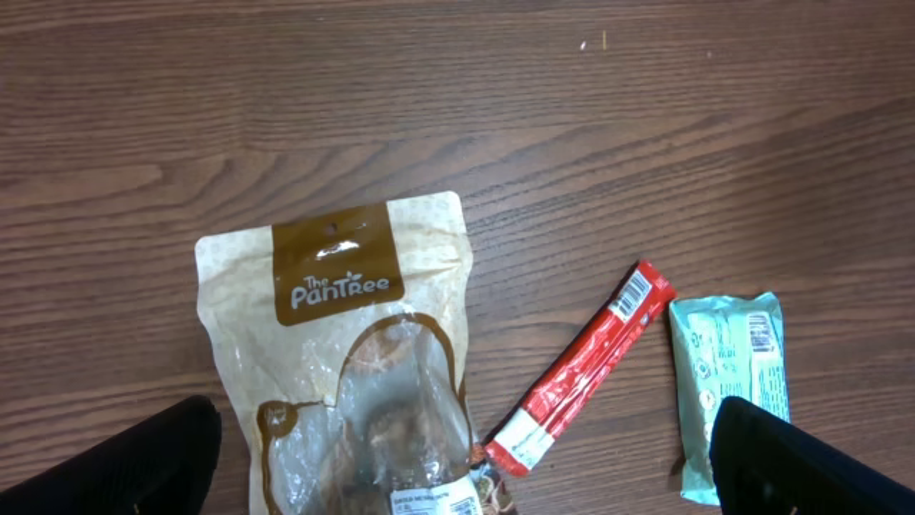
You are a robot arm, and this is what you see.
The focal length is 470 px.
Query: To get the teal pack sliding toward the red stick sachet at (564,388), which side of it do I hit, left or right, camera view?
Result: Right.
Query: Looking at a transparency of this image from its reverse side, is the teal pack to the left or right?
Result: Left.
